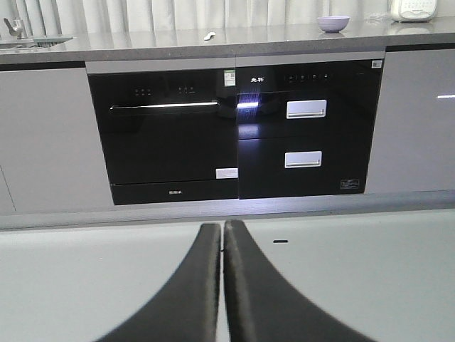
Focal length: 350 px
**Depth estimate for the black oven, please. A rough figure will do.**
1.5 m

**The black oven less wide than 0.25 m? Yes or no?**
no

